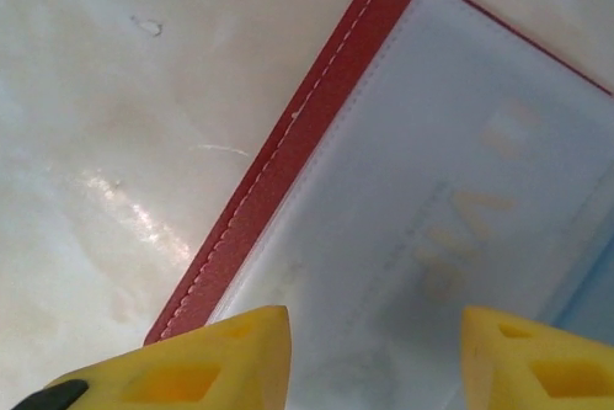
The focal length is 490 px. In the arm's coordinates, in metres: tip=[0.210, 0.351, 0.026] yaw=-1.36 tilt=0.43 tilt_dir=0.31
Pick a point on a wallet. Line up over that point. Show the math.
Wallet: at (447, 143)
Where the gripper would land: (377, 314)
Offset right in the image ≈ 0.014 m
Offset up in the image ≈ 0.037 m
Image right, in the arm's axes = (cos(yaw), sin(yaw)) = (cos(-1.36), sin(-1.36)) = (0.209, -0.978)
Image up, in the arm's axes = (-sin(yaw), cos(yaw)) = (0.978, 0.209)
Move = offset right * image right + offset up * image up = 0.014 * (0.209, -0.978) + 0.037 * (0.978, 0.209) = (0.039, -0.006) m
Target = tip + move = (0.210, 0.351) + (0.039, -0.006) = (0.249, 0.345) m
Distance to move = sqrt(0.039^2 + (-0.006)^2) = 0.039 m
Lined up before the move (within 0.02 m)? 0.039 >= 0.02, so no
